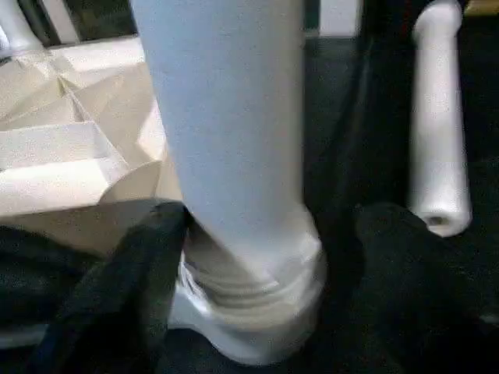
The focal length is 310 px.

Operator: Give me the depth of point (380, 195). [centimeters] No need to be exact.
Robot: That's 25 cm.
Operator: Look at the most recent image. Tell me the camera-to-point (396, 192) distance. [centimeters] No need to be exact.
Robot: Around 25 cm.
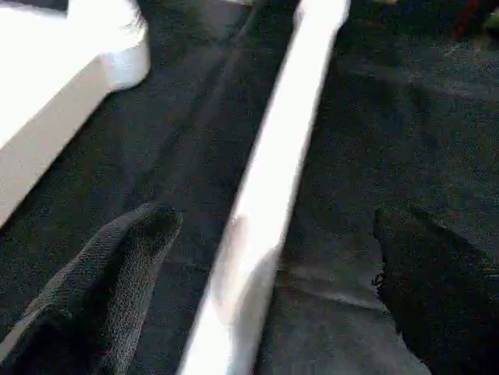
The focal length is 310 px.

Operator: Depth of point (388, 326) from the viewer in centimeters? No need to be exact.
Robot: I'd say 17 cm.
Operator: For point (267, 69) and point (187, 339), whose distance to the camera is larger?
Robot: Point (267, 69) is the farther one.
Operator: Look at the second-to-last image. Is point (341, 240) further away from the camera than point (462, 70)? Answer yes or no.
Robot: no
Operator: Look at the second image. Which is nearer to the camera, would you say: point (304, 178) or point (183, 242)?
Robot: The nearer one is point (183, 242).
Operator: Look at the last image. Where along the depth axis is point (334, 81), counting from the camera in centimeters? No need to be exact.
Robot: The camera is 33 cm from point (334, 81).
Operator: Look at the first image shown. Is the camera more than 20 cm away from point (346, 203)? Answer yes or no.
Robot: yes
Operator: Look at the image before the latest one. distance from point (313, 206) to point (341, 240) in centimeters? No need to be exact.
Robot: Around 4 cm, point to point.
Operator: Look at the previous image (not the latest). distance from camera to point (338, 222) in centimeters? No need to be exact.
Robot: Estimated at 23 cm.
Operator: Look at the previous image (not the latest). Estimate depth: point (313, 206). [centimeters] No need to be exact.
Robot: It's 25 cm away.
